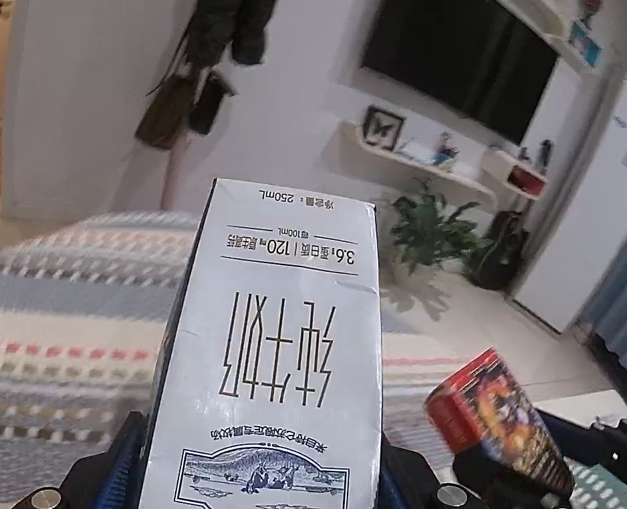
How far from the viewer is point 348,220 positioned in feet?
0.43

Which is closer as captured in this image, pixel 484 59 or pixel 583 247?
pixel 484 59

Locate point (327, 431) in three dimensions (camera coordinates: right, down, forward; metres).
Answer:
(0.004, 0.041, 0.091)

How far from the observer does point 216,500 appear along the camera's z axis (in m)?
0.08

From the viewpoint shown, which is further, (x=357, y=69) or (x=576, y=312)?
(x=576, y=312)

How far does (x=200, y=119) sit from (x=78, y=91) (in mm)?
516

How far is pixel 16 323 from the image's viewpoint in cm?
19.6

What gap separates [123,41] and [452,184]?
165.7cm

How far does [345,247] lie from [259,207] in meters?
0.03

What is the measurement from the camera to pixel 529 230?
2465 millimetres

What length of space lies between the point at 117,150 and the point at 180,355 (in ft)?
5.25

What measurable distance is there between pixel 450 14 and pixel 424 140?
64.6 cm

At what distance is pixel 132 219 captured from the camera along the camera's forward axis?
1.134 feet

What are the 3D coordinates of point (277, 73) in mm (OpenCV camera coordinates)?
(-120, -721, 1514)

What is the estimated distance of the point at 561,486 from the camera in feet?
0.49

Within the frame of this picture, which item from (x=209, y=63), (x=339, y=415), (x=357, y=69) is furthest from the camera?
(x=357, y=69)

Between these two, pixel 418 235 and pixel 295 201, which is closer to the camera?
pixel 295 201

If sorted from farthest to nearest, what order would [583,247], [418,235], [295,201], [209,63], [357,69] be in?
[583,247], [418,235], [357,69], [209,63], [295,201]

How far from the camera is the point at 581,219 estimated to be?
211.5 cm

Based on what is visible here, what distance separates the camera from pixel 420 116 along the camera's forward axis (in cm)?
183.2

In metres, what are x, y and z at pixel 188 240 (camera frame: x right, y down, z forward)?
(-0.106, -0.013, 0.342)

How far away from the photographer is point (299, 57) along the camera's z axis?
151.0 centimetres

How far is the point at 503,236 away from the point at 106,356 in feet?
8.28
